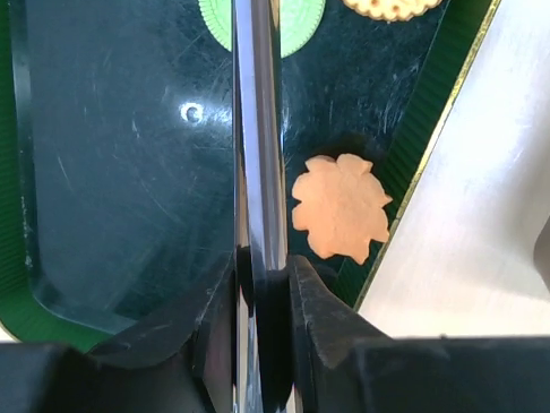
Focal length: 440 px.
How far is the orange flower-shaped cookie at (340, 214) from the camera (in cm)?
17.3
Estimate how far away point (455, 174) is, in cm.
17.9
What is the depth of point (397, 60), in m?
0.16
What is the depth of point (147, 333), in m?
0.08
